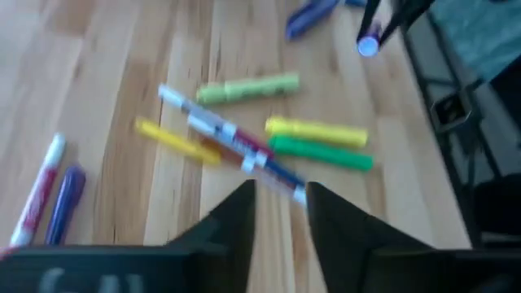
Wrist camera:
After an up-down flip of the picture, where would the light green marker seen at [229, 92] sit relative to the purple marker seen at [73, 183]: left or right?
Answer:
right
When painting this scene from back to front, would the light green marker seen at [229, 92] be painted after the pink marker seen at [26, 228]?
Answer:
no
In the camera image, does the pink marker seen at [26, 228] fail to be on the gripper's right?
Answer:
yes
Should a gripper that must stay clear of the purple marker seen at [73, 183] avoid moving right from the light green marker seen at [229, 92], as seen by the camera?
Answer:
no
When painting this scene from back to front, would the light green marker seen at [229, 92] be painted after the pink marker seen at [26, 228]?
Answer:
no
